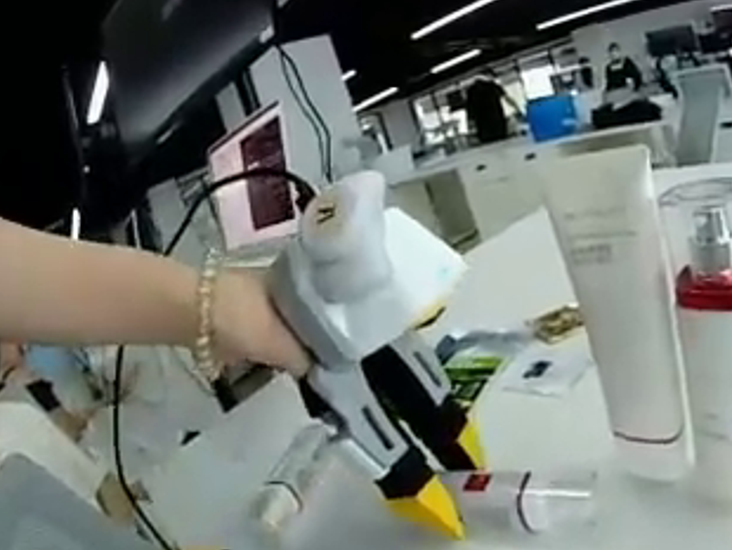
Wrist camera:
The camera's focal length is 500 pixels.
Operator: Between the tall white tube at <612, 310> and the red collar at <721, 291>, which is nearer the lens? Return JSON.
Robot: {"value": "red collar"}
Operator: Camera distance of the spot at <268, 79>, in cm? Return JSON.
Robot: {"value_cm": 467.8}
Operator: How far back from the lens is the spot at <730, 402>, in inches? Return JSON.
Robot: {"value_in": 6.6}
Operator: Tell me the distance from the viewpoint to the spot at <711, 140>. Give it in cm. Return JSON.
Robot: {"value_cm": 161.7}
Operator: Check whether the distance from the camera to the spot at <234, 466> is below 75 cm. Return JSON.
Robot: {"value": true}
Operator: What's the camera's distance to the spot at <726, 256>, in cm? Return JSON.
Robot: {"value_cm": 15.9}
